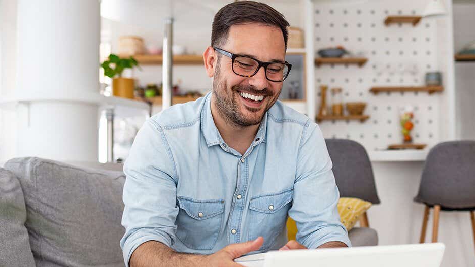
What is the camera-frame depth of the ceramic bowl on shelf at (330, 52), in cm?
543.0
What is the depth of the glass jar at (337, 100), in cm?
563.7
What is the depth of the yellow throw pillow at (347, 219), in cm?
235.0
